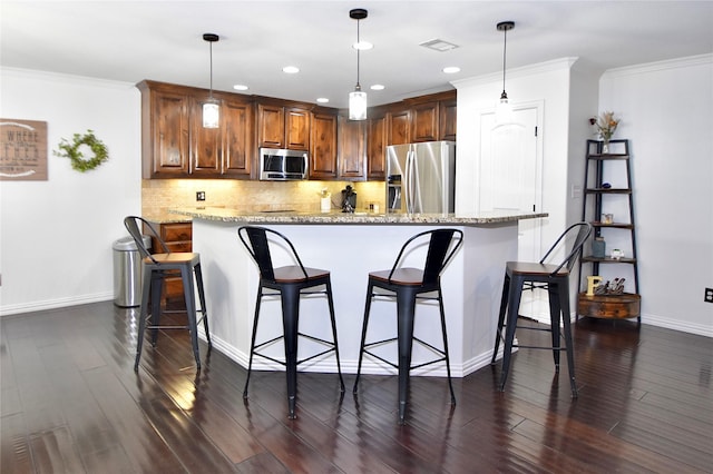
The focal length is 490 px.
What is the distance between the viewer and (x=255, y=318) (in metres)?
2.74

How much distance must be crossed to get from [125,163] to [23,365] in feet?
8.32

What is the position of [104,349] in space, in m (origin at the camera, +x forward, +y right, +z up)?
(3.55, -1.84, -0.82)

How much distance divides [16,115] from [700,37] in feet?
18.9

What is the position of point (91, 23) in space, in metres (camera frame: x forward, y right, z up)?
(3.26, -1.76, 1.42)

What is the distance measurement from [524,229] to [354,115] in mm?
2209

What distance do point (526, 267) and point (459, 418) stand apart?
1050 millimetres

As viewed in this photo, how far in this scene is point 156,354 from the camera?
3.46 meters

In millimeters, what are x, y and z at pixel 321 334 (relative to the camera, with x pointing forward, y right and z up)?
(3131, -225, -625)

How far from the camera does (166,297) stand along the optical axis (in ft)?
16.6

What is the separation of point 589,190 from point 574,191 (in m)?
0.22

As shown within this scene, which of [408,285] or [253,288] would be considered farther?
[253,288]

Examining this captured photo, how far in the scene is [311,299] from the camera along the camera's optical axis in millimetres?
3115

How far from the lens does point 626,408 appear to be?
8.77 ft

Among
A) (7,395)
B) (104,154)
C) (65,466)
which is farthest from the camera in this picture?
(104,154)

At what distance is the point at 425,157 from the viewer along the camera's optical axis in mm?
5328

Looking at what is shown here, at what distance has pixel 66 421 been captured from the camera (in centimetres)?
248

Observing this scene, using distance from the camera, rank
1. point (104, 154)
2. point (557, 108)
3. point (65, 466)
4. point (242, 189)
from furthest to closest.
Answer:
point (242, 189), point (104, 154), point (557, 108), point (65, 466)

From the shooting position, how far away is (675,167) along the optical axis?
4246mm

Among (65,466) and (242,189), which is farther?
(242,189)

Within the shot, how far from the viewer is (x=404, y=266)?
3.07m

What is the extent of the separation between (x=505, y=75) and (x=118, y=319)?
13.6 feet

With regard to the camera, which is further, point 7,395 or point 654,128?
point 654,128
